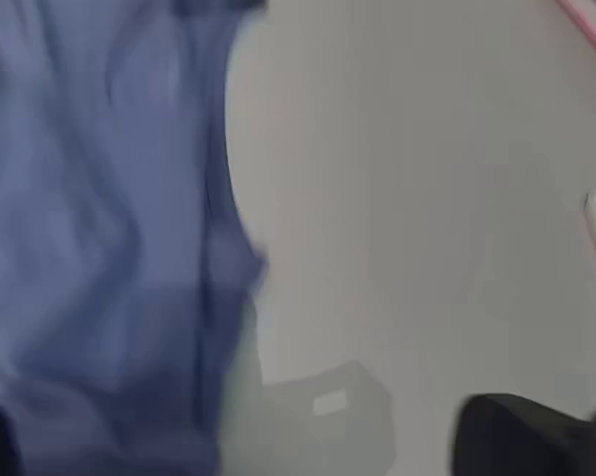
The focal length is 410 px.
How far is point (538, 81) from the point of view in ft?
1.118

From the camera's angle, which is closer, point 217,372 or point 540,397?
point 217,372

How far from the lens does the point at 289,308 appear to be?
0.615ft

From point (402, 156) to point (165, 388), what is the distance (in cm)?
18.2

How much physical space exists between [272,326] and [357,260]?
0.182ft

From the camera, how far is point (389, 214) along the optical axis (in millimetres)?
223

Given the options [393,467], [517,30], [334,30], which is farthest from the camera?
[517,30]

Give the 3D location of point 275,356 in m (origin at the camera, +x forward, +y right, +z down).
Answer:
(0.177, -0.009, 0.052)

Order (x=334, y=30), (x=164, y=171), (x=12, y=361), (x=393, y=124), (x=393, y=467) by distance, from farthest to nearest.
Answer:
(x=334, y=30) → (x=393, y=124) → (x=164, y=171) → (x=393, y=467) → (x=12, y=361)

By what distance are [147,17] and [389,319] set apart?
0.763 ft

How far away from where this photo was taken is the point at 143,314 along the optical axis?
16.7cm

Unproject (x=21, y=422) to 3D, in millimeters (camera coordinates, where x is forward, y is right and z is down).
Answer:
(132, -108, 78)

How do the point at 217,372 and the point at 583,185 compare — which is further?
the point at 583,185

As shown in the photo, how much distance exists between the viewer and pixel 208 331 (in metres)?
0.173

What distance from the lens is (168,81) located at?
8.52 inches

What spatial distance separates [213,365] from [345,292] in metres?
0.071

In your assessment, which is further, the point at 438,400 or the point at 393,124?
the point at 393,124

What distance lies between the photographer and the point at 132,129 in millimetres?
199

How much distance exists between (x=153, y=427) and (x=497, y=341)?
18.0 cm

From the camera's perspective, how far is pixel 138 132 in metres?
0.199

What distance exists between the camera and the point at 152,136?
20.1 cm

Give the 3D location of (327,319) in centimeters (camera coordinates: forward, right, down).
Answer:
(19.1, 1.4, 3.7)

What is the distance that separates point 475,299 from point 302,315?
0.102m
